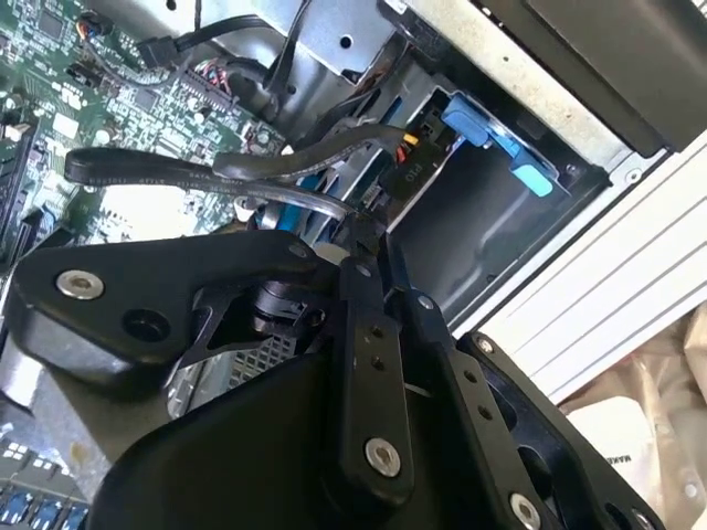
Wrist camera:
Compared to 0.04 metres, is the small dark connector located at 158,52 wider? True or false? -> False.
What is the depth value of the blue bracket located at 462,115? -> Roughly 0.142 metres.
I need to know which is nearer the camera, the small dark connector located at 158,52 or the green motherboard located at 62,105. -> The small dark connector.
